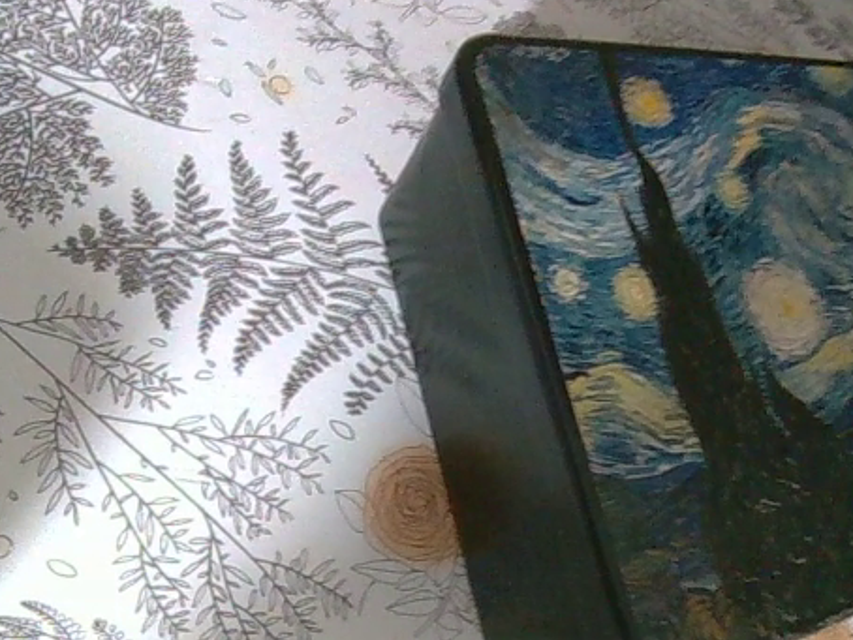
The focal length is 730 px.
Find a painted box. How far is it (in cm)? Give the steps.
Location: (741, 320)
Edge pixels: (672, 51), (817, 628)
Size in pixels = √((817 - 672)² + (628 - 51)²) = 595 px
Actual size ≈ 17.6 cm
Depth = focal length × actual size / size in pixels = 730 × 17.6 / 595 = 21.6 cm
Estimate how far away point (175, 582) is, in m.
0.213
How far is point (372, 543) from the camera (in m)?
0.239
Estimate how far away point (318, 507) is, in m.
0.234
